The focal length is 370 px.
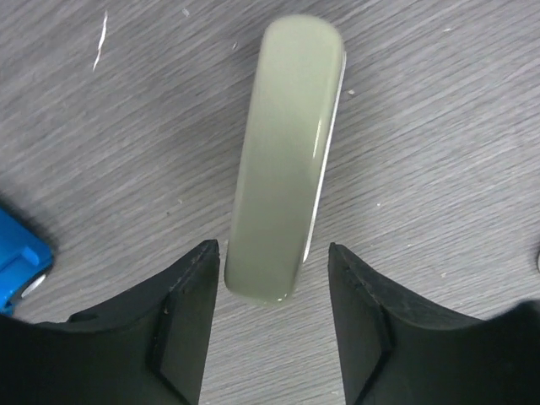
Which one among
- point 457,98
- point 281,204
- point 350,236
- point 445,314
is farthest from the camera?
point 350,236

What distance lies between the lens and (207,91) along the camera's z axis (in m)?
0.163

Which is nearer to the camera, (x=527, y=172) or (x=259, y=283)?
(x=259, y=283)

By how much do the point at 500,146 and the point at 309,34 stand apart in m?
0.099

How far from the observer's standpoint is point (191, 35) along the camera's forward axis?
0.156m

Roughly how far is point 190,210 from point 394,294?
12.0 centimetres

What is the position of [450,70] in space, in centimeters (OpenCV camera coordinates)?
(7.4, -5.4, 14.7)

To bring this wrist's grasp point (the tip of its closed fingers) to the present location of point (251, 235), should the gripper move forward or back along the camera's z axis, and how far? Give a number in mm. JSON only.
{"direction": "back", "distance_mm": 19}

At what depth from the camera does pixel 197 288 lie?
10.5 cm

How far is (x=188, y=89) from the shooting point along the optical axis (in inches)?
6.46

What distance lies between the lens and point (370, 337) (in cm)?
7.6

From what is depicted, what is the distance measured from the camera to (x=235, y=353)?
0.208m

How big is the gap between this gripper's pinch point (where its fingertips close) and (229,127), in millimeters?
59

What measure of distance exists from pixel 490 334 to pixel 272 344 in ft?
0.580

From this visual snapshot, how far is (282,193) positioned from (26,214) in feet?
0.500

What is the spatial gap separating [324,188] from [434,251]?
0.062 m

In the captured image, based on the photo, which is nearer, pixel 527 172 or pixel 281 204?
pixel 281 204

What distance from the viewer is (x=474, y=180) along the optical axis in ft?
0.523

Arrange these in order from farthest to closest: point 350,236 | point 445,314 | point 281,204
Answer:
point 350,236 > point 281,204 > point 445,314

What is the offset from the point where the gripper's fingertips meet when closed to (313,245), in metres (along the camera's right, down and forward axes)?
(0.021, 0.003, 0.031)

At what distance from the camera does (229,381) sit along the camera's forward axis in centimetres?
21.5

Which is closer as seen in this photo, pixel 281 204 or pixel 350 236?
pixel 281 204

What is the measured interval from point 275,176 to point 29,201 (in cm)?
14.7

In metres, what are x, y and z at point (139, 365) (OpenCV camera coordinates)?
(-0.022, 0.028, 0.062)

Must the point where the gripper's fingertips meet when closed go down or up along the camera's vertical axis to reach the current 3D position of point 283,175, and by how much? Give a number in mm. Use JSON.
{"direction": "up", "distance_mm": 28}

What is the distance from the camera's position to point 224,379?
0.706ft

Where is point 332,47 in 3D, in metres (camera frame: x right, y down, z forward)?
(0.020, -0.050, 0.117)
